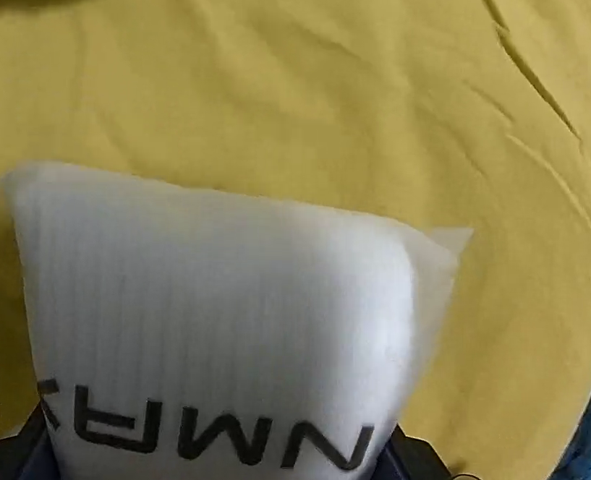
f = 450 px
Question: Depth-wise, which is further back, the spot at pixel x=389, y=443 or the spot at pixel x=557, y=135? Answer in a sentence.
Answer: That would be the spot at pixel x=557, y=135.

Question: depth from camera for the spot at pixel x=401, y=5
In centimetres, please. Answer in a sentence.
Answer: I'd say 13.0 cm.

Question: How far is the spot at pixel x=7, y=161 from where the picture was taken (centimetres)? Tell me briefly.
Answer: Around 11.5 cm.

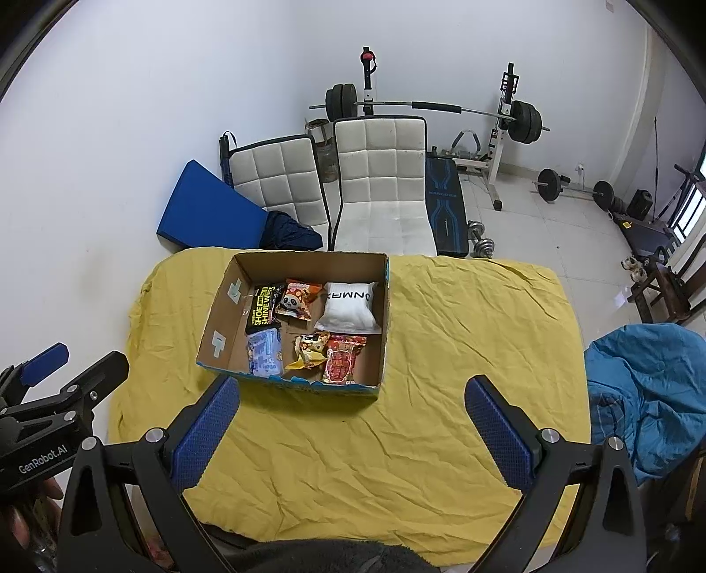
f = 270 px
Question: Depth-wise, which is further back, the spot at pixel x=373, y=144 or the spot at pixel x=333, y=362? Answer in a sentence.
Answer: That would be the spot at pixel x=373, y=144.

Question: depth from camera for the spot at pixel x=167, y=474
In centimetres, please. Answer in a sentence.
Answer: I'd say 5.0 cm.

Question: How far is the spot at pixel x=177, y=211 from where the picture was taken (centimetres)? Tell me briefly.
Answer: Around 75.8 cm.

